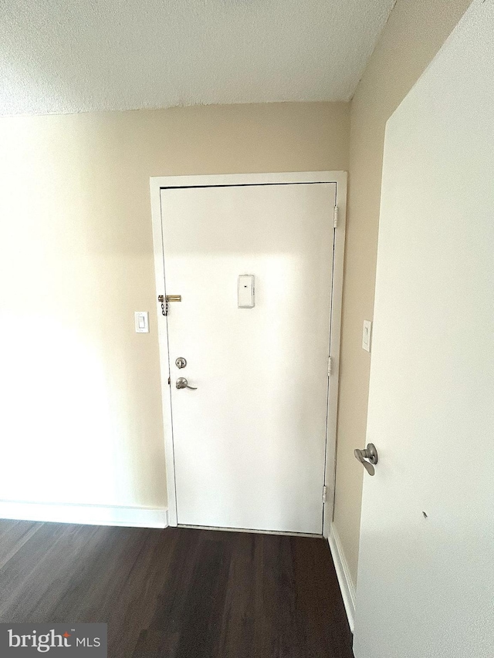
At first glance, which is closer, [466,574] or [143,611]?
[466,574]

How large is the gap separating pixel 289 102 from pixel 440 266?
3.93 ft

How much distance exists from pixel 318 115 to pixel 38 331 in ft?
6.22

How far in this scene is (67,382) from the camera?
149 cm

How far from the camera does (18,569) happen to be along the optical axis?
4.33ft

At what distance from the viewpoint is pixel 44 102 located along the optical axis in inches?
47.4

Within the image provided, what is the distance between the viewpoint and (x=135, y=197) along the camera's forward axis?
4.30ft

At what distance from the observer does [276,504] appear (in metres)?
1.47

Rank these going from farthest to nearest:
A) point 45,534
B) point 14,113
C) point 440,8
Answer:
1. point 45,534
2. point 14,113
3. point 440,8

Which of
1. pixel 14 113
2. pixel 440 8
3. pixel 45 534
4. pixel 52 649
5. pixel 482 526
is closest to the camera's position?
pixel 482 526

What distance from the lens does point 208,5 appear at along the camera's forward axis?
81cm

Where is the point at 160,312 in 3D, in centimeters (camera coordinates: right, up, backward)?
(-48, 9, -137)

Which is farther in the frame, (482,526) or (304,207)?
(304,207)

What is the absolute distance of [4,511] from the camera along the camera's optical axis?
163 cm

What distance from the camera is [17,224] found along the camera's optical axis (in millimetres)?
1361

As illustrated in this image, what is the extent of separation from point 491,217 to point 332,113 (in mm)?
1171

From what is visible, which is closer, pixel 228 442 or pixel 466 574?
pixel 466 574

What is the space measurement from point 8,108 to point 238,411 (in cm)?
196

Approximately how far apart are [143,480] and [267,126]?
2097 mm

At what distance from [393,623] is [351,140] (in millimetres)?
1782

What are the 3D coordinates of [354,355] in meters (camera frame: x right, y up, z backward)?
(0.50, -0.12, -1.15)

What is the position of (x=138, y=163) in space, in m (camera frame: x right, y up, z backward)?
(-0.56, 0.86, -1.29)

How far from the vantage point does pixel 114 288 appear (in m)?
1.38
